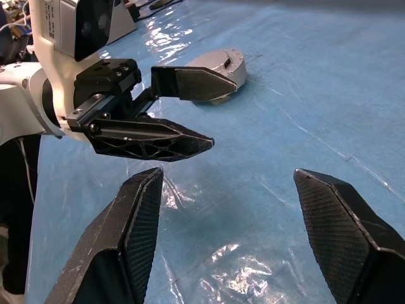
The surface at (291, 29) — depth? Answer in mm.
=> 434 millimetres
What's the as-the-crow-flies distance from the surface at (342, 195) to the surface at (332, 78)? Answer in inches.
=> 10.6 inches
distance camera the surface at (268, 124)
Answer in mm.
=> 274 millimetres
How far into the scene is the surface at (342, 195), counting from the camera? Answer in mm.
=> 73 millimetres
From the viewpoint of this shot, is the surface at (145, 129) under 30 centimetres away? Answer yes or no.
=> yes
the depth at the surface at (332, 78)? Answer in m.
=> 0.294 metres
